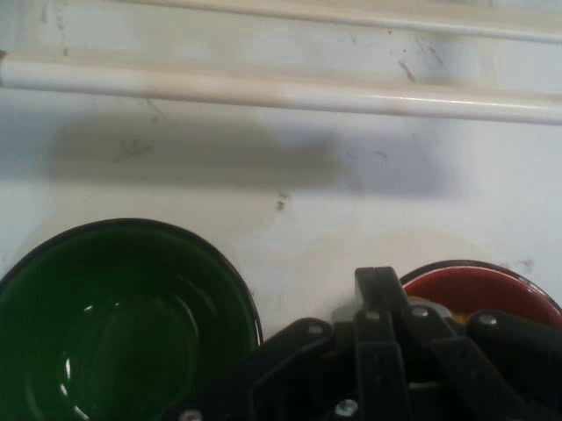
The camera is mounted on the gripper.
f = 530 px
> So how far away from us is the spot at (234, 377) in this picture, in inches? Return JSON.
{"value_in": 4.4}
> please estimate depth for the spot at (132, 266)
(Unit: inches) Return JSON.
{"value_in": 12.5}
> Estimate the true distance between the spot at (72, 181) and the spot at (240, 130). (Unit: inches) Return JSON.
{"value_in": 4.7}
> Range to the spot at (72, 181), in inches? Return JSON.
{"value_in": 13.9}
